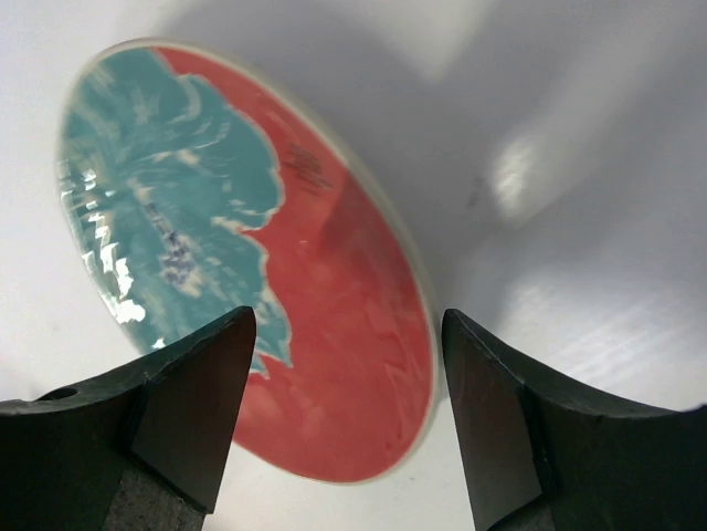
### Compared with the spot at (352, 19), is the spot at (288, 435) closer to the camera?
no

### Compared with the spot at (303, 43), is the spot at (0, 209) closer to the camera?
no

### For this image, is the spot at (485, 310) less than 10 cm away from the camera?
no

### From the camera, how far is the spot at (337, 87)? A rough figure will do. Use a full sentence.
The depth of the spot at (337, 87) is 16 cm.

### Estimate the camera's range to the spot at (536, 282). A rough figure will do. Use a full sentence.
The picture puts the spot at (536, 282) at a depth of 16 cm.

